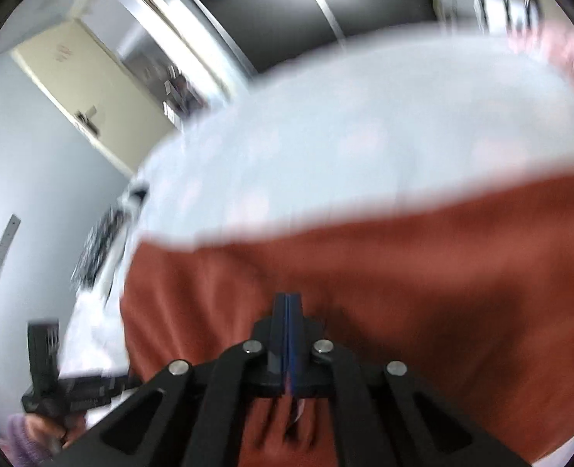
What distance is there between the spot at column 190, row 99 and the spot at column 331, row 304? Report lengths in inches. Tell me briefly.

Roughly 168.8 inches.

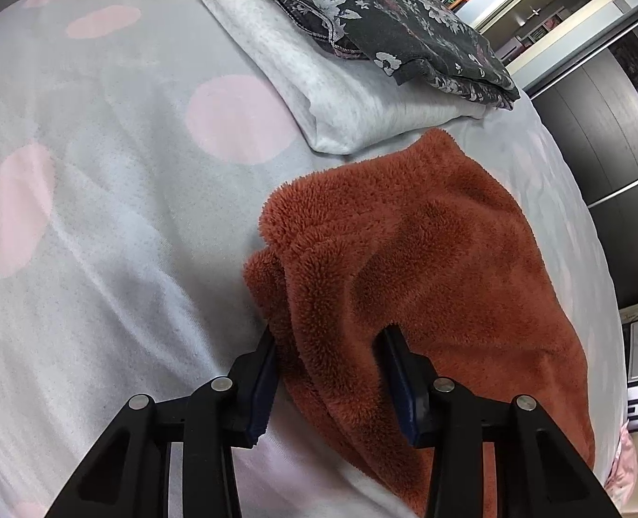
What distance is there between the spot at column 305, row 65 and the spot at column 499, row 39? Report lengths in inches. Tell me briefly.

Roughly 140.2 inches.

